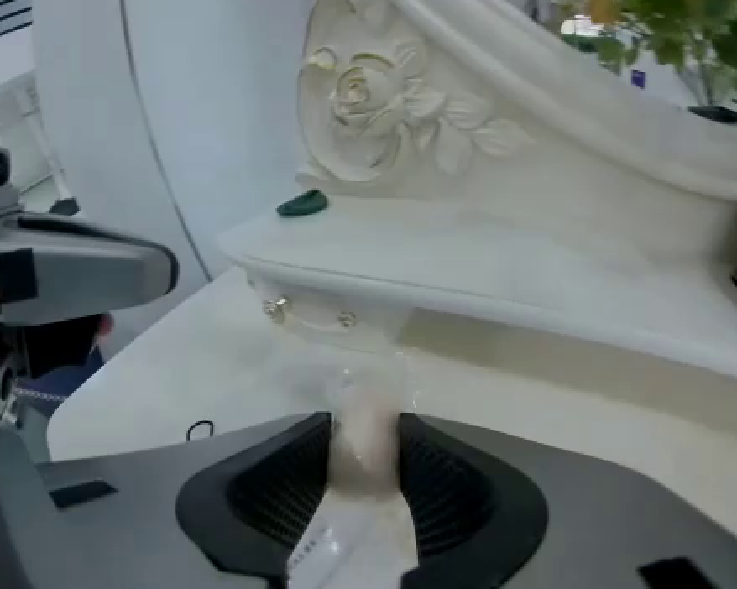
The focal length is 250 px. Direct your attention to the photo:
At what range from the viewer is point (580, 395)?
0.14 m

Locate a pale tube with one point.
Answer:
[346,571]

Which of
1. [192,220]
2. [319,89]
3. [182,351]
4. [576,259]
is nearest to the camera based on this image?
[576,259]

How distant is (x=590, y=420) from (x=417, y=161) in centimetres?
23.7

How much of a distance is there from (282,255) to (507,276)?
0.14 m

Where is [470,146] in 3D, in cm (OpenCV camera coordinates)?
(7.8, -11.3, 17.0)

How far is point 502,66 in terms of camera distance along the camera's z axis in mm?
116

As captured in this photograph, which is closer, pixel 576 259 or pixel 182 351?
pixel 576 259

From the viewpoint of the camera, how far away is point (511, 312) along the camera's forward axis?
10.3 centimetres

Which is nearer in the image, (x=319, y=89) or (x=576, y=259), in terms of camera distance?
(x=576, y=259)

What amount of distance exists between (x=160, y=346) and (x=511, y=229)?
37.3cm

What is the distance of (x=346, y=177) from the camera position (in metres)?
0.24

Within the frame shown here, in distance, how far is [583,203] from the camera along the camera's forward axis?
0.474ft

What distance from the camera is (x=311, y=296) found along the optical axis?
188mm

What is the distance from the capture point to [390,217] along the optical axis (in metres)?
0.21

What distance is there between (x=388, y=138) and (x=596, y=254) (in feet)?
0.60

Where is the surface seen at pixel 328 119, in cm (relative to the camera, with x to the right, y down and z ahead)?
(-3.9, -16.7, 21.3)

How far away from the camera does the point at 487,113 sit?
148 mm
